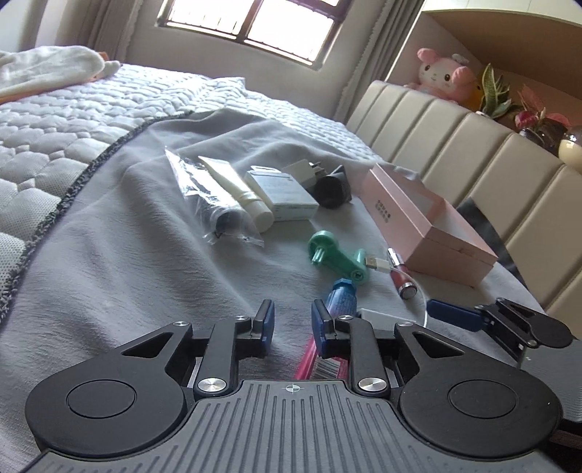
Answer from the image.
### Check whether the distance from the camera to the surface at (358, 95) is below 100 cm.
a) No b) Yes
a)

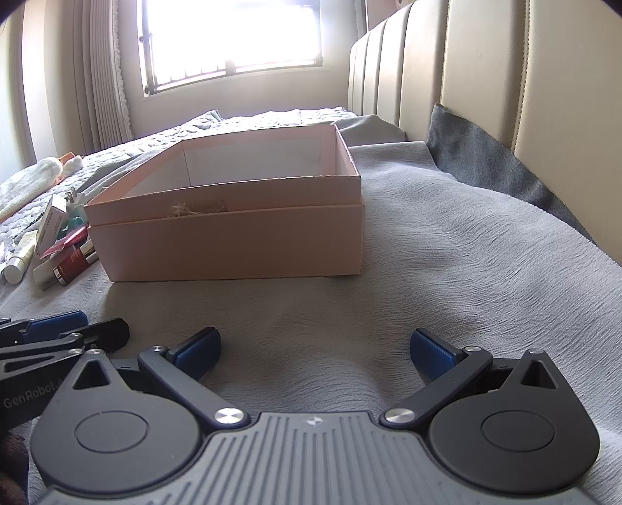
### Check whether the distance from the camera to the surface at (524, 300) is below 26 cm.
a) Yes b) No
a)

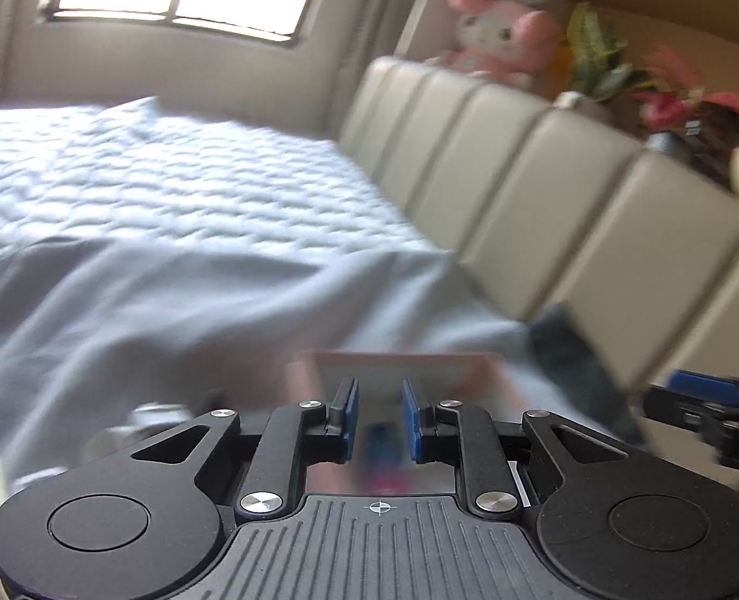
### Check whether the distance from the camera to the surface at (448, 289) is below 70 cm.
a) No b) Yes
b)

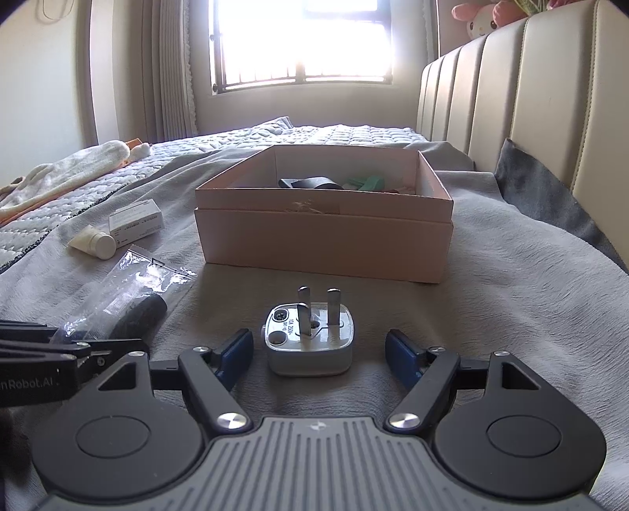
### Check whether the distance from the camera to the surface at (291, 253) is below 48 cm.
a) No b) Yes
b)

